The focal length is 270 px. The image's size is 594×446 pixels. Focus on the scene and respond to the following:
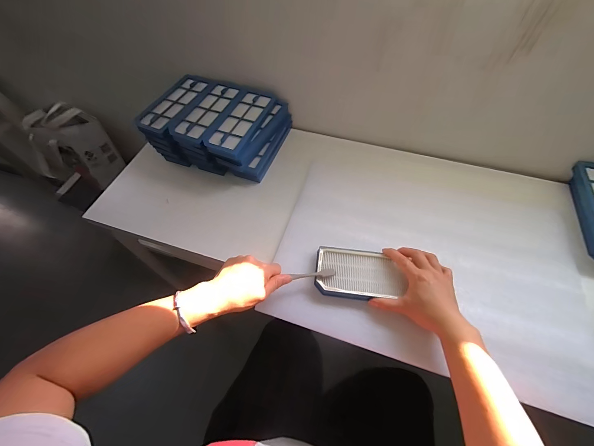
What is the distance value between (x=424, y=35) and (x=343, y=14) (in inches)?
6.02

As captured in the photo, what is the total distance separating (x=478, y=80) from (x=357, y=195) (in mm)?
305

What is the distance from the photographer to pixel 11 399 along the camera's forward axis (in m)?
0.260

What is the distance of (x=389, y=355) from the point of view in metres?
0.429

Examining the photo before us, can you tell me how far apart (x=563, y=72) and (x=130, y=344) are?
0.791 m

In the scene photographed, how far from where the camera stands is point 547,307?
1.439 ft

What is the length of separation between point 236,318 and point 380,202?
450 millimetres

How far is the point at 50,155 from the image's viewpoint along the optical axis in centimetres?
94.6

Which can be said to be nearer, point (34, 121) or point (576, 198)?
point (576, 198)

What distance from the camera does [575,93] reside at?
0.494 m

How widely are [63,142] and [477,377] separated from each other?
3.974 ft

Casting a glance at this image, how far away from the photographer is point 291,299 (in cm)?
47.0

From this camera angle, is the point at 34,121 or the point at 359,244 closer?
the point at 359,244

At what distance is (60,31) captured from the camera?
31.03 inches

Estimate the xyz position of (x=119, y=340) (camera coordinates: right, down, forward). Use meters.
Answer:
(-0.214, 0.141, 0.326)

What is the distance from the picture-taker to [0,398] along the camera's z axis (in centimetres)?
25.7

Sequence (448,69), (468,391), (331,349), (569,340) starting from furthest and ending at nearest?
(331,349)
(448,69)
(569,340)
(468,391)

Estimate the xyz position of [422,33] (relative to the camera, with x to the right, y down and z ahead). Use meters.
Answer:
(0.223, -0.336, 0.480)

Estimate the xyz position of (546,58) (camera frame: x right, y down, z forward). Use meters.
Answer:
(0.414, -0.272, 0.448)

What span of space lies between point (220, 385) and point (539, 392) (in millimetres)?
594

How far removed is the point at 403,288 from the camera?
45.0 centimetres

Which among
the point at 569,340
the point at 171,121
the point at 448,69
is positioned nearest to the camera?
the point at 569,340

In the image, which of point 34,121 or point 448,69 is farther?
point 34,121
